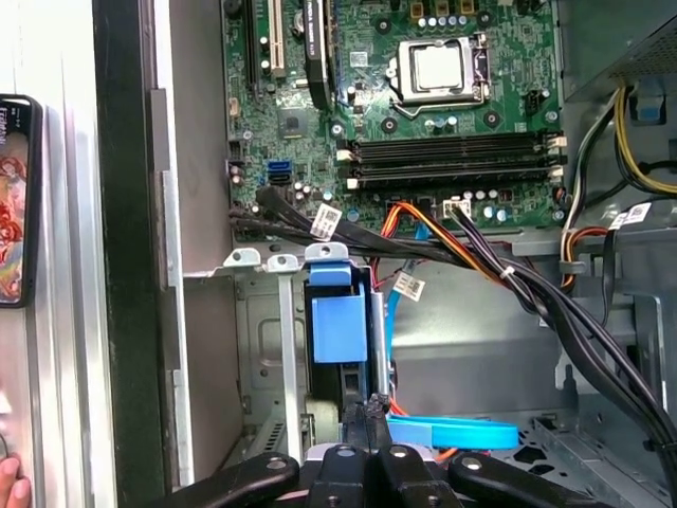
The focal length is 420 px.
How far off is point (250,113) from whoever took this picture (mm)? Leave out the unit.
Answer: 310
Seen from the camera, which is farther off, point (203,273) or point (196,145)?
Answer: point (196,145)
Tell me how far it is between point (250,113) and point (95,197). Use mm. Leave out the unit.
Answer: 143
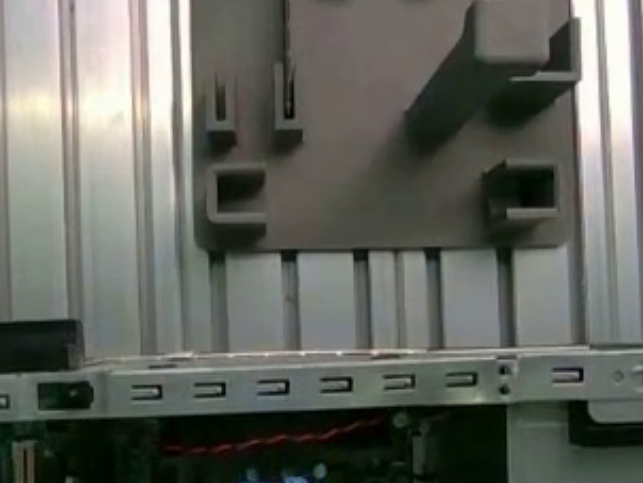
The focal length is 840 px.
How far off is point (639,154) from whoever took this picture (mm)? Leave out the unit.
Answer: 489
Seen from the camera, which is farther off, point (580,184) or point (488,69)?
Answer: point (580,184)
Tell me how far it is between point (554,362) and point (639,154). Use mm. Leave out the unit.
Answer: 230
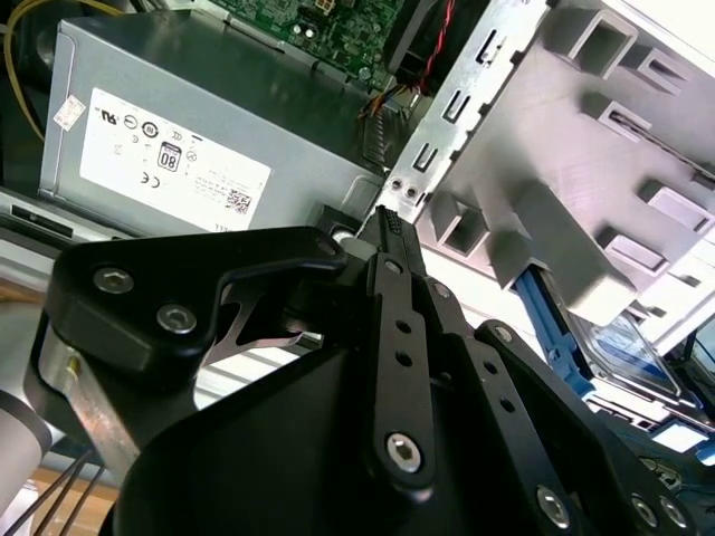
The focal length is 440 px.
How far off is point (43,449) from whoever took this picture (mm)? Leave out the unit.
Answer: 394
Seen from the camera, which is farther off, point (543,67) or point (186,322)?
Answer: point (543,67)
Tell me how far it is between point (186,322) and point (543,67). Use mm. Leave out the unit.
Answer: 316
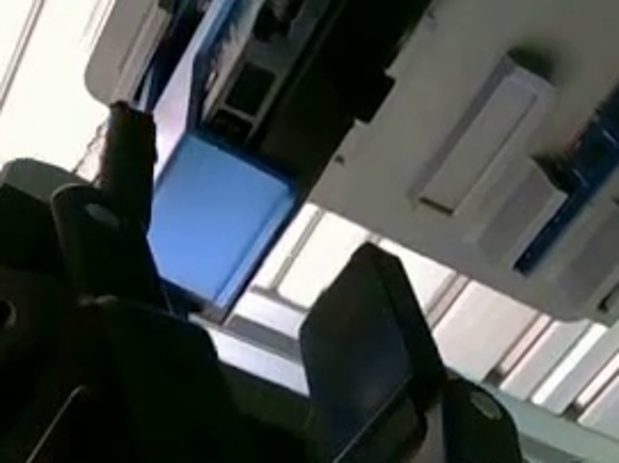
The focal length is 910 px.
How far off is point (367,230) from whoever took this picture (mm)? Leave out the unit.
Answer: 330
Seen from the camera, which is farther off, point (17,338) or point (468,262)?
Answer: point (468,262)
Tell me how far it is between point (468,262) and point (17,338). Use mm. Leave out the unit.
Answer: 255
